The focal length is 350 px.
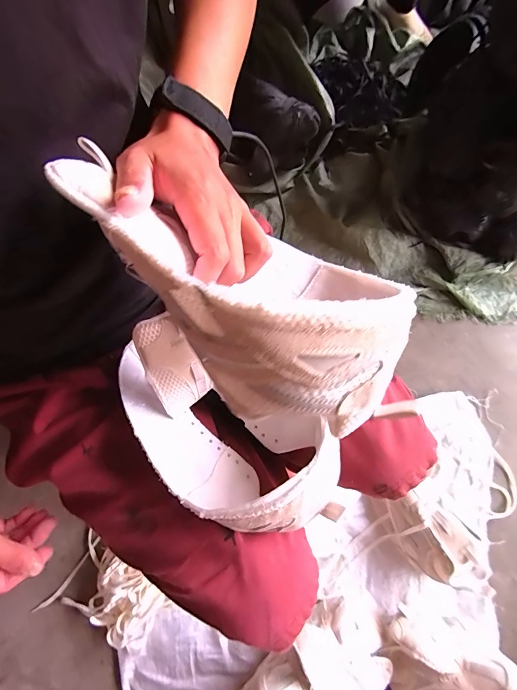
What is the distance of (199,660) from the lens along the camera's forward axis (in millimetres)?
677

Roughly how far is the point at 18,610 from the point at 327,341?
94.0 centimetres

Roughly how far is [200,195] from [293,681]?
70.8 centimetres

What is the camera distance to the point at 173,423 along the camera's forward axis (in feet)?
1.149

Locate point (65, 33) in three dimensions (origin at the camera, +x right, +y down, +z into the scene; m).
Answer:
(-0.107, -0.173, 0.195)

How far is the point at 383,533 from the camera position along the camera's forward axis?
0.719 meters

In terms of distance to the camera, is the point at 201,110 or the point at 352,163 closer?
the point at 201,110

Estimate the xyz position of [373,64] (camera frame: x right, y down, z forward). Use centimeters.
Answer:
(29.7, -72.3, 90.7)

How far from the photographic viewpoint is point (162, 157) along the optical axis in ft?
0.753

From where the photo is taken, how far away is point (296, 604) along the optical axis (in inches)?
11.85

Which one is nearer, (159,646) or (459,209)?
(159,646)

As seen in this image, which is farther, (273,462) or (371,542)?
(371,542)

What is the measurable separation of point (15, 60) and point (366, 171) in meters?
0.879

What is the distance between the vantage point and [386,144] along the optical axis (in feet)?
2.831

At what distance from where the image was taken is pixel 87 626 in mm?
712

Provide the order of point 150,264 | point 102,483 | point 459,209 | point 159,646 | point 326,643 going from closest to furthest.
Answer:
1. point 150,264
2. point 102,483
3. point 326,643
4. point 159,646
5. point 459,209

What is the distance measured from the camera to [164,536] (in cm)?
31.0

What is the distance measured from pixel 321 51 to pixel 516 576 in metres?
1.270

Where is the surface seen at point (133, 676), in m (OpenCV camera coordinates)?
(-0.240, 0.639, 0.677)

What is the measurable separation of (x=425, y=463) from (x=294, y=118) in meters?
0.775

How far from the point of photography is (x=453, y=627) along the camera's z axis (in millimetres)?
608

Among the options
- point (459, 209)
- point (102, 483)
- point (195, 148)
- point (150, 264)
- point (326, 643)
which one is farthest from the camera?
point (459, 209)

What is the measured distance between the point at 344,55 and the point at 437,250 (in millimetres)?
539
